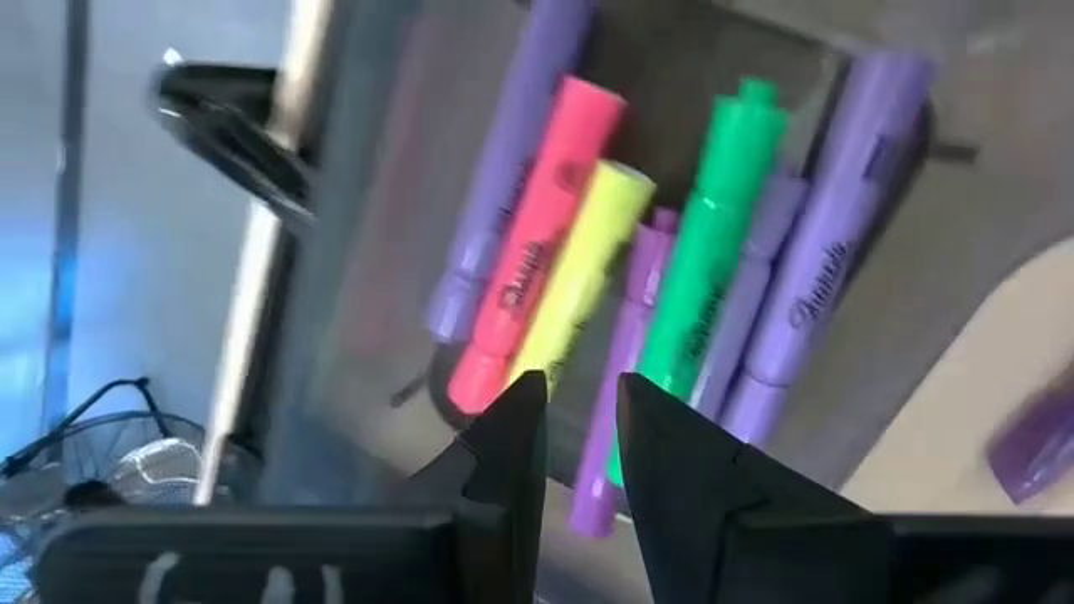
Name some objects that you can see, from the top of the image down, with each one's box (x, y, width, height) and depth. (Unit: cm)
1. purple marker: [426, 0, 166, 344]; 15.8 cm
2. purple marker: [720, 50, 213, 395]; 13.8 cm
3. pink highlighter: [448, 77, 178, 337]; 15.2 cm
4. green highlighter: [636, 79, 153, 324]; 13.5 cm
5. yellow highlighter: [507, 161, 149, 233]; 15.7 cm
6. purple marker: [690, 173, 117, 248]; 14.5 cm
7. purple marker: [569, 208, 109, 331]; 18.0 cm
8. purple marker: [987, 383, 87, 120]; 15.7 cm

